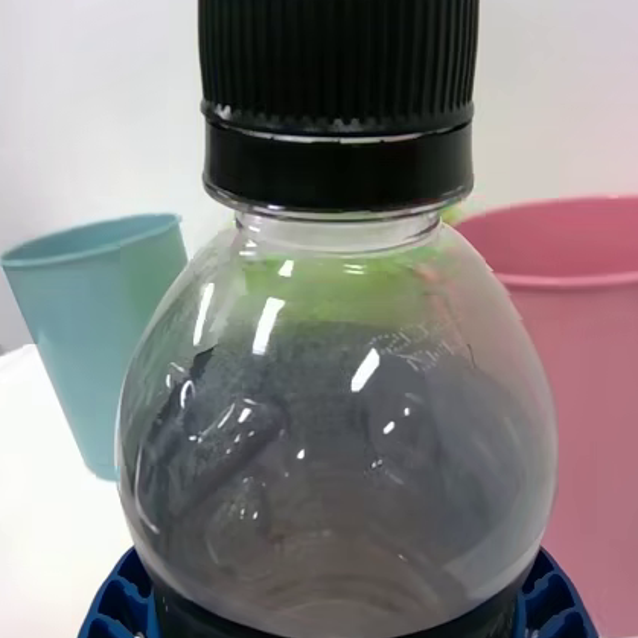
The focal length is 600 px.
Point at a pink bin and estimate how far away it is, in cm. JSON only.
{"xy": [617, 315], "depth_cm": 25.8}
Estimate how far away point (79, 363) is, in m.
0.53
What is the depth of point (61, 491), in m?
0.59
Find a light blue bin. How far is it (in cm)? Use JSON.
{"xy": [84, 305], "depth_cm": 49.9}
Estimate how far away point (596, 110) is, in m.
0.39
